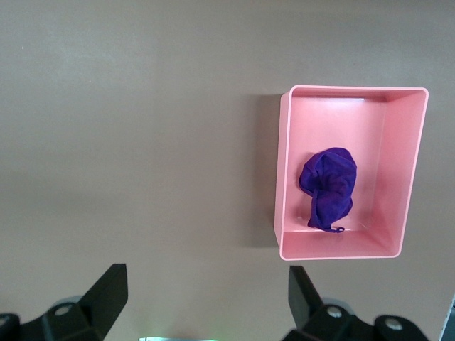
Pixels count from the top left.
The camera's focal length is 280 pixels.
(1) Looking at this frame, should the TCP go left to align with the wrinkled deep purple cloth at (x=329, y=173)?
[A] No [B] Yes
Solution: [A] No
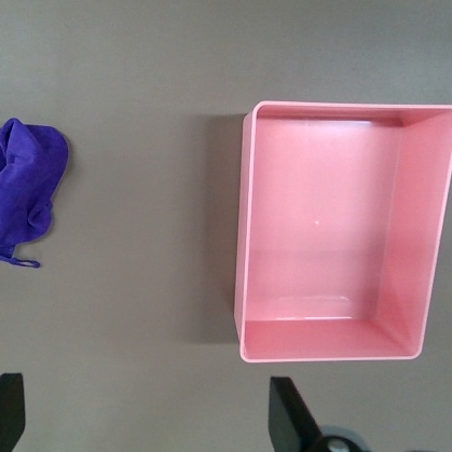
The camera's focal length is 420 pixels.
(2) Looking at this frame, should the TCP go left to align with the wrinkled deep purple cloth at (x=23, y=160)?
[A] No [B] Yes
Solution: [B] Yes
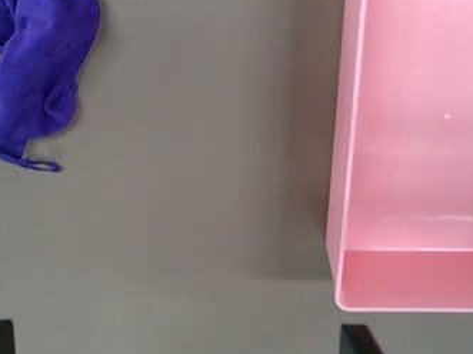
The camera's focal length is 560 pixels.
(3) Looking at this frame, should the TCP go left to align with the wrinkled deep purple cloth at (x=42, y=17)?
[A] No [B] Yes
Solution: [B] Yes
